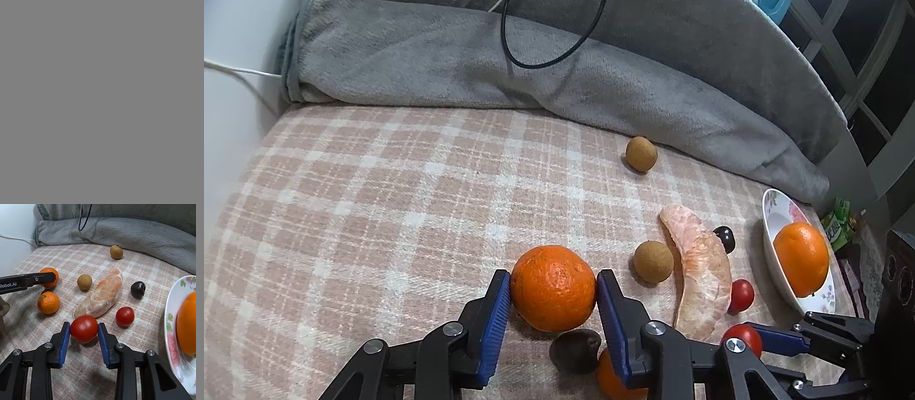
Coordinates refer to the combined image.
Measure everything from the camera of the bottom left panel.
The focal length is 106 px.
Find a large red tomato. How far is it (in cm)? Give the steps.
Position in the image: (84, 328)
Edges: (75, 338), (95, 318)
Span in the image = sqrt((95 - 75)^2 + (338 - 318)^2) = 28 px
Real span ≈ 3.1 cm
Depth = focal length * real span / span in the image = 106 * 3.1 / 28 = 11.7 cm
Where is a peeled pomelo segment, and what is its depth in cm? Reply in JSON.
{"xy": [101, 296], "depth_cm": 13.5}
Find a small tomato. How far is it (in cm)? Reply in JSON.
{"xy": [124, 316], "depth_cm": 11.8}
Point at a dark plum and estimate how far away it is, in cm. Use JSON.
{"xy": [138, 289], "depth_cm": 13.6}
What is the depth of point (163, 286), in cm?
14.3
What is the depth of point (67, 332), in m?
0.108
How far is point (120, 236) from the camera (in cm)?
20.1
